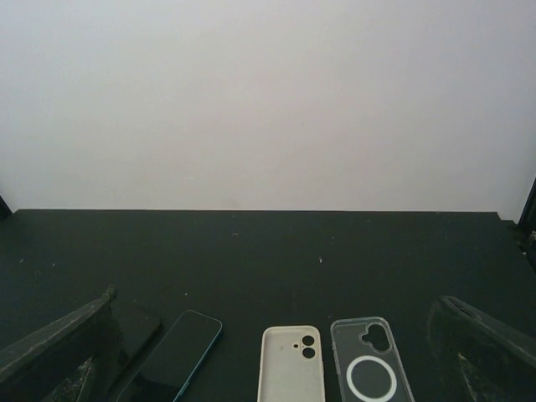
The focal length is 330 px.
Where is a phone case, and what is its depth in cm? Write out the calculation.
Position in the image: (291, 377)
Opposite edges: (260, 363), (322, 363)
Span in the image = 322 − 260 = 62 px
Physical span ≈ 7.6 cm
Depth = focal length × physical span ÷ span in the image = 330 × 7.6 ÷ 62 = 40.5 cm
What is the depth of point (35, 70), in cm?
60.9
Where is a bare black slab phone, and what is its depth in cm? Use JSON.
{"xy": [162, 377], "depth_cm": 40.7}
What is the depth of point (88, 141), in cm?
68.1
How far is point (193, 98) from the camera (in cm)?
57.9
